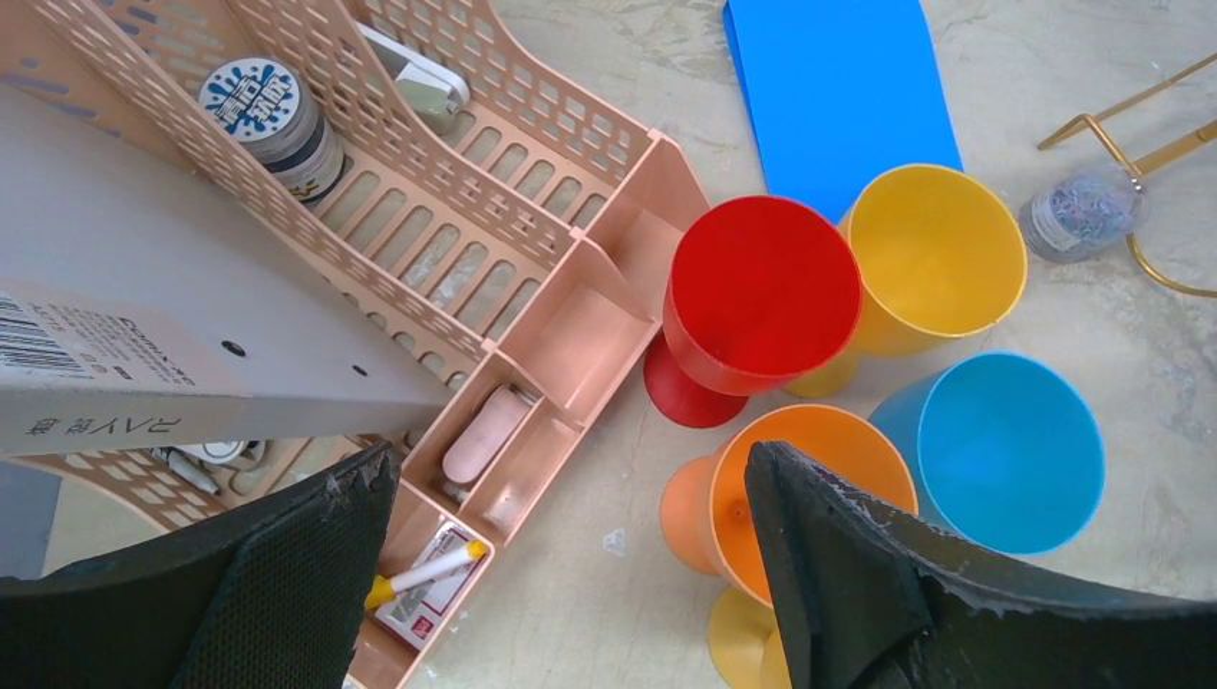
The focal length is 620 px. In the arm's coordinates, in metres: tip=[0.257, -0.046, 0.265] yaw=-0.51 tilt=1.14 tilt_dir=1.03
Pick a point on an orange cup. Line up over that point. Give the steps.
Orange cup: pixel (834, 437)
Going straight down, the gripper lands at: (575, 512)
Offset right in the picture ≈ 0.109 m
Offset up in the picture ≈ 0.024 m
Picture right, in the arm's axes = (cos(yaw), sin(yaw)) = (cos(-0.51), sin(-0.51)) = (0.873, -0.488)
Picture up, in the arm's axes = (-sin(yaw), cos(yaw)) = (0.488, 0.873)
Move = offset right × picture right + offset up × picture up = 0.109 × (0.873, -0.488) + 0.024 × (0.488, 0.873) = (0.107, -0.032) m
Goal = tip + move = (0.257, -0.046) + (0.107, -0.032) = (0.364, -0.078) m
Distance to move = √(0.107² + (-0.032)²) = 0.112 m
Lined up before the move (within 0.02 m)? 0.112 ≥ 0.02, so no
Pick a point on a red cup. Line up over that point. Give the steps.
Red cup: pixel (762, 300)
Going straight down, the gripper lands at: (575, 512)
Offset right in the picture ≈ 0.093 m
Offset up in the picture ≈ 0.101 m
Picture right, in the arm's axes = (cos(yaw), sin(yaw)) = (cos(-0.51), sin(-0.51)) = (0.873, -0.488)
Picture up, in the arm's axes = (-sin(yaw), cos(yaw)) = (0.488, 0.873)
Move = offset right × picture right + offset up × picture up = 0.093 × (0.873, -0.488) + 0.101 × (0.488, 0.873) = (0.130, 0.043) m
Goal = tip + move = (0.257, -0.046) + (0.130, 0.043) = (0.387, -0.003) m
Distance to move = √(0.130² + 0.043²) = 0.137 m
Lined up before the move (within 0.02 m)? 0.137 ≥ 0.02, so no
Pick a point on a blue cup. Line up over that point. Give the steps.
Blue cup: pixel (990, 427)
Going straight down, the gripper lands at: (575, 512)
Offset right in the picture ≈ 0.203 m
Offset up in the picture ≈ 0.035 m
Picture right, in the arm's axes = (cos(yaw), sin(yaw)) = (cos(-0.51), sin(-0.51)) = (0.873, -0.488)
Picture up, in the arm's axes = (-sin(yaw), cos(yaw)) = (0.488, 0.873)
Move = offset right × picture right + offset up × picture up = 0.203 × (0.873, -0.488) + 0.035 × (0.488, 0.873) = (0.194, -0.069) m
Goal = tip + move = (0.257, -0.046) + (0.194, -0.069) = (0.451, -0.115) m
Distance to move = √(0.194² + (-0.069)²) = 0.206 m
Lined up before the move (within 0.02 m)? 0.206 ≥ 0.02, so no
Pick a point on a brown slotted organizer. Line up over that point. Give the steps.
Brown slotted organizer: pixel (492, 236)
Going straight down, the gripper lands at: (575, 512)
Offset right in the picture ≈ -0.062 m
Offset up in the picture ≈ 0.187 m
Picture right, in the arm's axes = (cos(yaw), sin(yaw)) = (cos(-0.51), sin(-0.51)) = (0.873, -0.488)
Picture up, in the arm's axes = (-sin(yaw), cos(yaw)) = (0.488, 0.873)
Move = offset right × picture right + offset up × picture up = -0.062 × (0.873, -0.488) + 0.187 × (0.488, 0.873) = (0.037, 0.194) m
Goal = tip + move = (0.257, -0.046) + (0.037, 0.194) = (0.294, 0.148) m
Distance to move = √(0.037² + 0.194²) = 0.197 m
Lined up before the move (within 0.02 m)? 0.197 ≥ 0.02, so no
